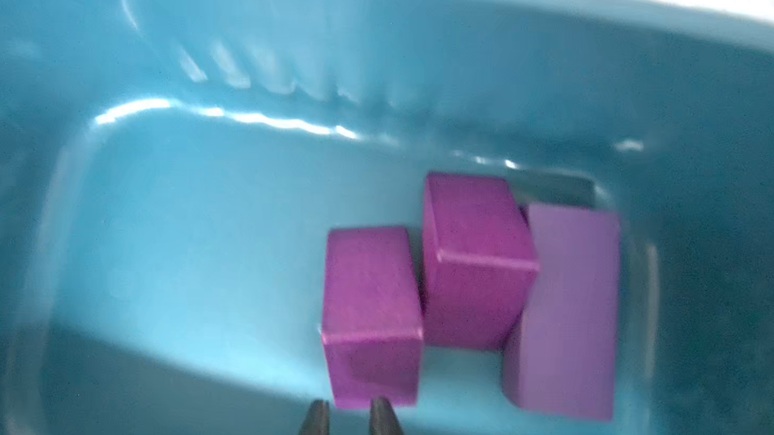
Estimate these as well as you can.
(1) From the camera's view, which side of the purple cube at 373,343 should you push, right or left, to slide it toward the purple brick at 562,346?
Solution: left
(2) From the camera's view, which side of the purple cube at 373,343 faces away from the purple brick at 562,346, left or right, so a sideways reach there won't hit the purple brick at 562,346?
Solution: left
